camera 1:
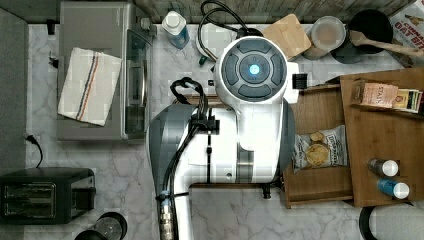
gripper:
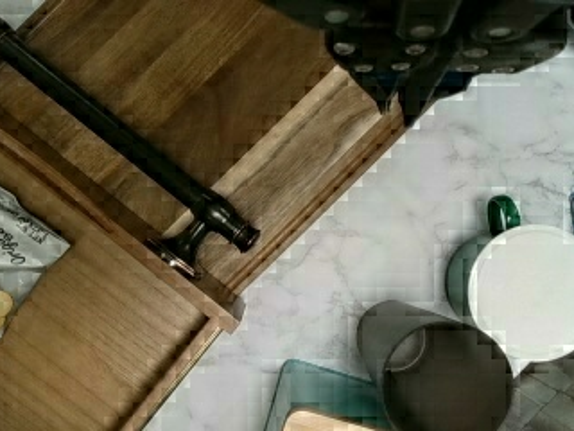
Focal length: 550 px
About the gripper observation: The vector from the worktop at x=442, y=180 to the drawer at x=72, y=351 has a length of 37.4 cm.
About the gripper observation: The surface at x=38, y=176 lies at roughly 41.7 cm from the camera.
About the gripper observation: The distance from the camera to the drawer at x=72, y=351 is 49.3 cm.
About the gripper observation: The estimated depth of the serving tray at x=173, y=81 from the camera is 51.6 cm.
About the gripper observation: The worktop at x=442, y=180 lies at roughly 53.3 cm from the camera.
